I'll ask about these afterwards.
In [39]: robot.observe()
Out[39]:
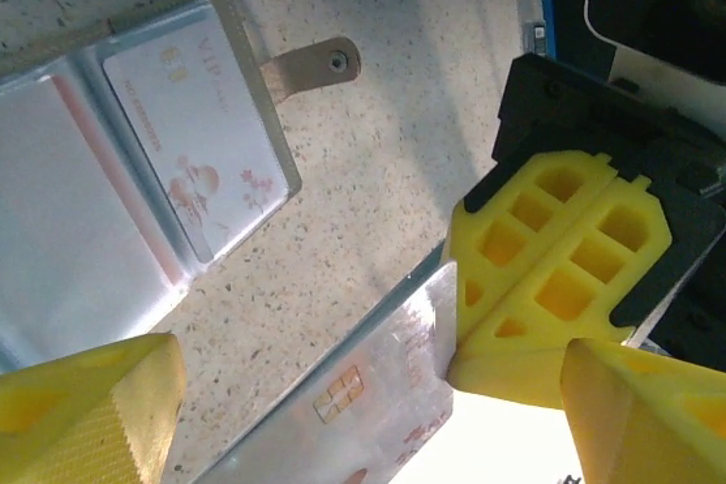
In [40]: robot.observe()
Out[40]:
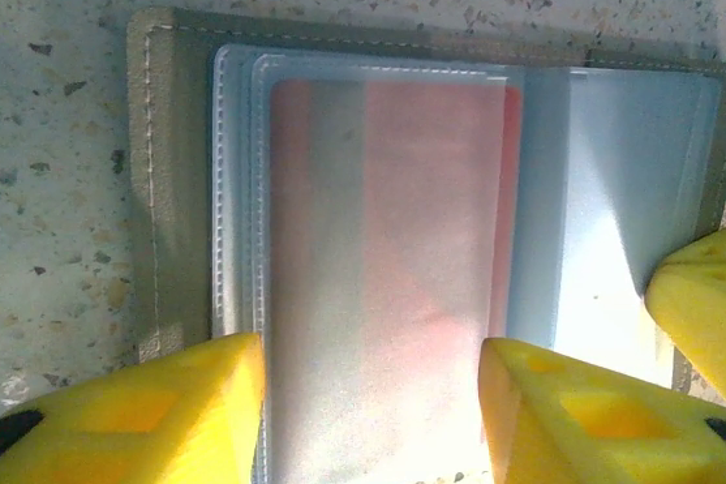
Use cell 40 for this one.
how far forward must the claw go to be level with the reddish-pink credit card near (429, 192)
2.7 cm
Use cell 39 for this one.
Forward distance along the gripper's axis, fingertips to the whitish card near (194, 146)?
11.3 cm
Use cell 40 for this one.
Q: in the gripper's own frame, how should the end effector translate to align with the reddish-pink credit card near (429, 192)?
right: 1.2 cm; up: 2.2 cm
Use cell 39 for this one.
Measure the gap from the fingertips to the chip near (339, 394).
1.1 cm
